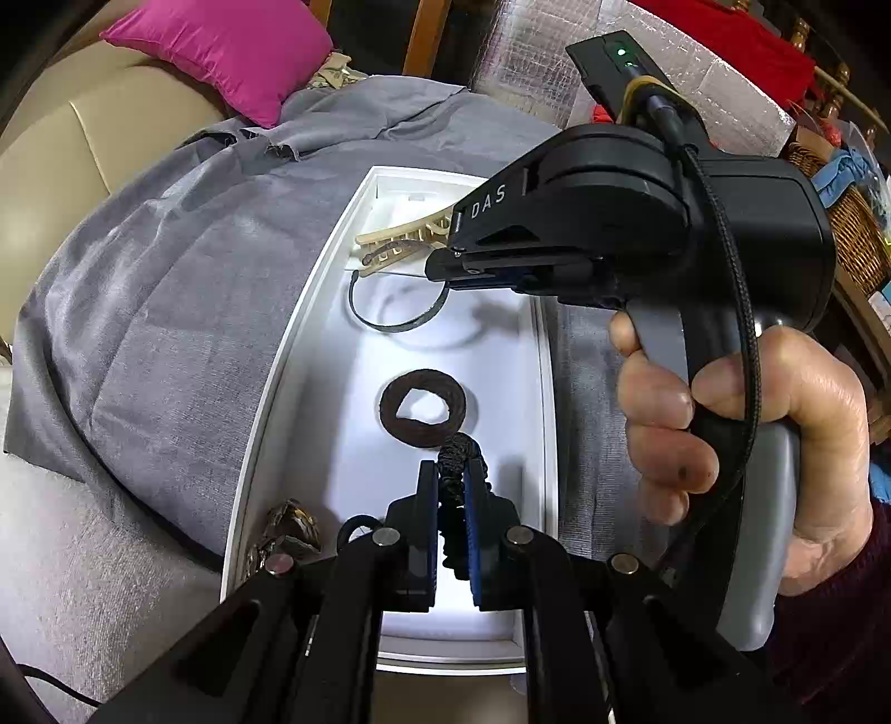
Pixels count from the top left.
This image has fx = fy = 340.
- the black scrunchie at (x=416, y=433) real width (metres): 0.045
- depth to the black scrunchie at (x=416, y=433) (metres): 0.172
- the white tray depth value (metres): 0.170
